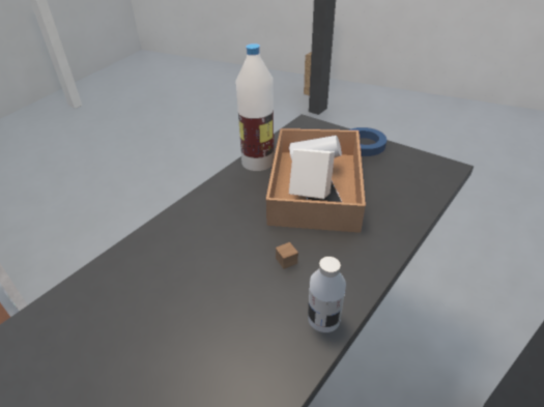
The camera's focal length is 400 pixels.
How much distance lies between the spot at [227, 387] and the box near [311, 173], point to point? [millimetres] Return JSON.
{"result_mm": 458}
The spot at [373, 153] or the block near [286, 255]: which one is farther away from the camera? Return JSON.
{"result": "spot at [373, 153]"}
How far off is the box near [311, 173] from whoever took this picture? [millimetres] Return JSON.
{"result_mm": 865}
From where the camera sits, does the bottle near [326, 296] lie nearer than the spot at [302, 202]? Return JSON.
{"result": true}
